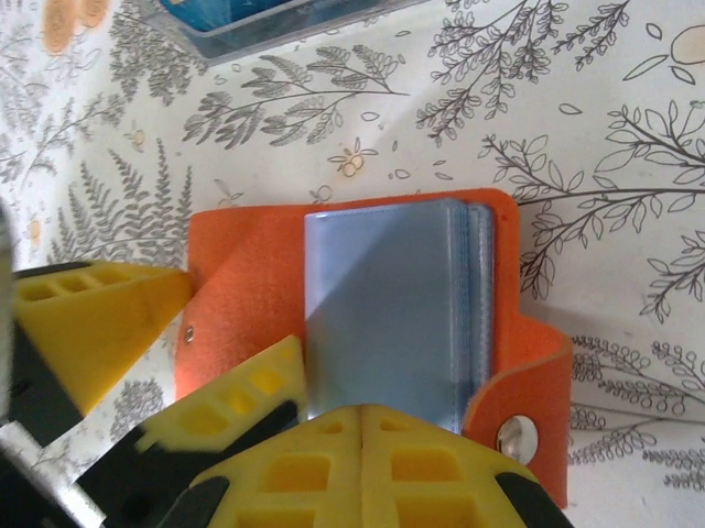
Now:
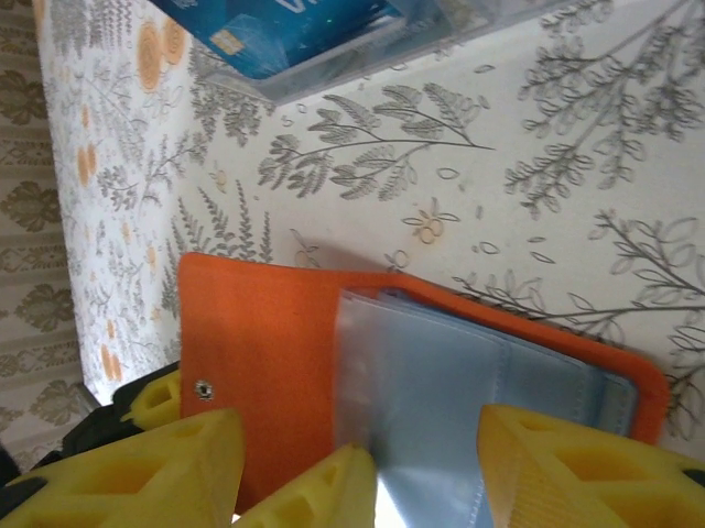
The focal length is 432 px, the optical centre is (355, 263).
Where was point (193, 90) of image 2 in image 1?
[113, 53]
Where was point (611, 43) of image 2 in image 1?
[493, 17]
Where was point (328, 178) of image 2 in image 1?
[259, 129]
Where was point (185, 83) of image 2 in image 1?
[104, 45]
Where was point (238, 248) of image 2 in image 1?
[152, 206]
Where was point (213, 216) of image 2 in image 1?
[124, 177]
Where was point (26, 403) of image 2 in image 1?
out of view
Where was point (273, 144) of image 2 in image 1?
[203, 101]
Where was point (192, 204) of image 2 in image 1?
[98, 167]
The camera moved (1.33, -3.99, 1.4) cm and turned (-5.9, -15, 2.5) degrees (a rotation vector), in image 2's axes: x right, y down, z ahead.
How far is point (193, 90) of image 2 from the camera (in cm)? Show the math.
Same point in image 1: (113, 53)
Lens distortion: small
With the camera's turn undone = (113, 53) rotated by (5.9, 15, -2.5) degrees = (228, 29)
Parallax in y = 29 - 90 = -61 px
Pixels from centre = 29 - 263 = -234 px
Depth = (focal length × move down - pixels from centre × move ahead) / parallax = (432 × (-3.99) - (-234) × 1.4) / (-61) = (-1723.68 - (-327.6)) / (-61) = -1396.08 / (-61) = 22.9 cm
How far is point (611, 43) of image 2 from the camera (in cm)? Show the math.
Same point in image 1: (493, 17)
Lens distortion: small
With the camera's turn undone = (493, 17) rotated by (5.9, 15, -2.5) degrees = (634, -95)
Parallax in y = -95 - 43 = -138 px
Pixels from centre = -95 - 263 = -358 px
Depth = (focal length × move down - pixels from centre × move ahead) / parallax = (432 × (-3.99) - (-358) × 1.4) / (-138) = (-1723.68 - (-501.2)) / (-138) = -1222.48 / (-138) = 8.9 cm
